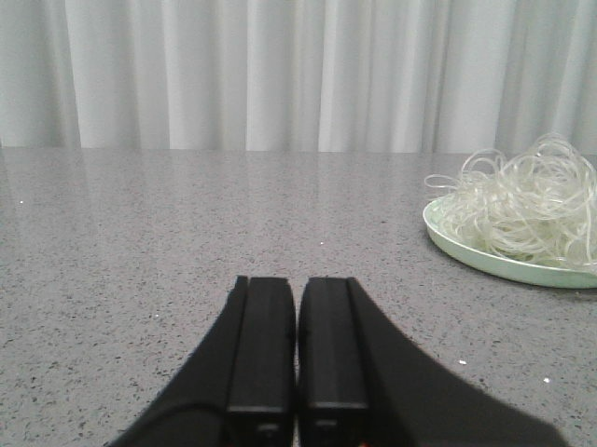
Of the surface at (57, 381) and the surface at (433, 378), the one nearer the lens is the surface at (433, 378).
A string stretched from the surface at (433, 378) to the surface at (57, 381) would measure 23.6 centimeters.
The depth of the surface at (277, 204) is 52.4 centimeters.
